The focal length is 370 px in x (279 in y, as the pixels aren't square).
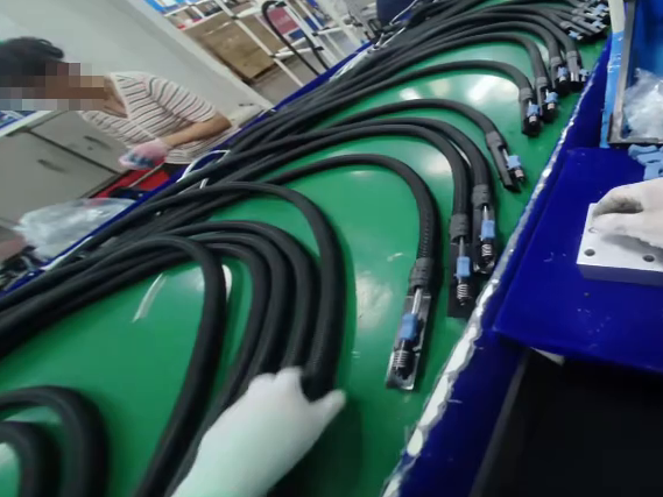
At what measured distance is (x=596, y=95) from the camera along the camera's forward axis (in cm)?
57.0

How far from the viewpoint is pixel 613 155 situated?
0.433 metres

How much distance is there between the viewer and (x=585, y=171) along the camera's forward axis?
1.457 ft

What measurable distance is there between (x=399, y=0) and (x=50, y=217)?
2.061 m

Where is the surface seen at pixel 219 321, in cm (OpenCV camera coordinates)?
(-16.8, 15.5, 80.8)

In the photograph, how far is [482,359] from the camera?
0.420 m

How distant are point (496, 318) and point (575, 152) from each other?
1.162 ft

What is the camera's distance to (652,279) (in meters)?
0.295

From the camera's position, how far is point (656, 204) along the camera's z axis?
233 mm

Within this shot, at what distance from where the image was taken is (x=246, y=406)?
0.483 m

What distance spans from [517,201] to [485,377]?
346mm

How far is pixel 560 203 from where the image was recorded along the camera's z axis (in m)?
0.438

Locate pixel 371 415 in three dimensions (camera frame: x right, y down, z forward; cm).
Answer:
(5.3, 25.8, 50.3)

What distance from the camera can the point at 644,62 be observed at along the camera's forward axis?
17.55 inches

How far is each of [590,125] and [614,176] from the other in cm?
21.2

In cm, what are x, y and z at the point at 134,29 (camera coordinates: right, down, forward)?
(-98.3, -151.5, 228.4)
